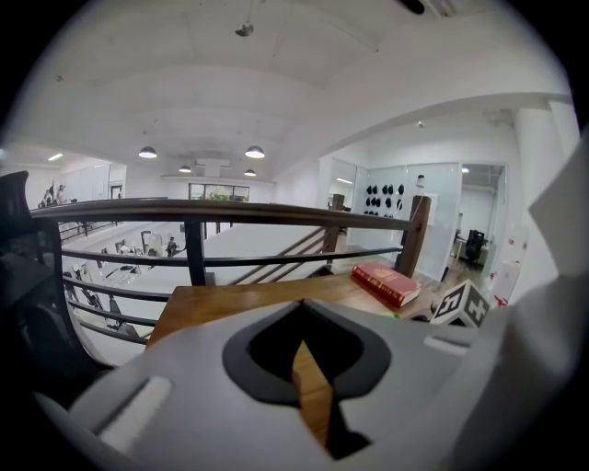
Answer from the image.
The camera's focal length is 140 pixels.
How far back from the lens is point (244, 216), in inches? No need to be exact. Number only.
19
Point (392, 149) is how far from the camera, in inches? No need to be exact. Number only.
108
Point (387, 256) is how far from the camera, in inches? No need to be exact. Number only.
122
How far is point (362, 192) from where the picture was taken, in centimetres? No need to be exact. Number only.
378
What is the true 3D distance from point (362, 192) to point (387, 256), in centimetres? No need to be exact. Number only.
194
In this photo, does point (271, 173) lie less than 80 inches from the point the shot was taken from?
no
